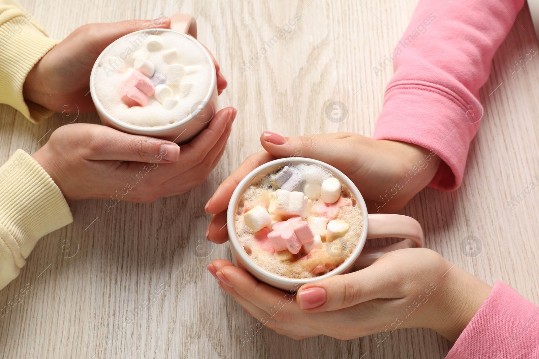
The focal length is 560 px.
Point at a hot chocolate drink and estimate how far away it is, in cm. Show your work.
Position in the image: (298, 221)
Edges: (235, 220), (362, 223)
Size in pixels = √((362 - 235)² + (223 - 220)²) = 127 px
Actual size ≈ 8.1 cm
Depth = focal length · actual size / size in pixels = 560 · 8.1 / 127 = 35.7 cm
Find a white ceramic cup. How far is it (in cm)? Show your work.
Position in the image: (354, 259)
Edges: (228, 223), (422, 236)
Size in pixels = √((422 - 228)² + (236 - 223)²) = 194 px
Actual size ≈ 12.6 cm
Depth = focal length · actual size / size in pixels = 560 · 12.6 / 194 = 36.4 cm
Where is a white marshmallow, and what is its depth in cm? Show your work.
Position in the image: (288, 203)
Edges: (269, 201), (307, 206)
Size in pixels = √((307 - 269)² + (206 - 201)²) = 38 px
Actual size ≈ 2.4 cm
Depth = focal length · actual size / size in pixels = 560 · 2.4 / 38 = 35.4 cm
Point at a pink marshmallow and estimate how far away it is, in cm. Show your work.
Position in the image: (290, 235)
Edges: (269, 240), (310, 229)
Size in pixels = √((310 - 269)² + (240 - 229)²) = 42 px
Actual size ≈ 2.6 cm
Depth = focal length · actual size / size in pixels = 560 · 2.6 / 42 = 34.7 cm
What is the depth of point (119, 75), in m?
0.416
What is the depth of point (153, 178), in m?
0.444
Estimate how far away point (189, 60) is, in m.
0.422
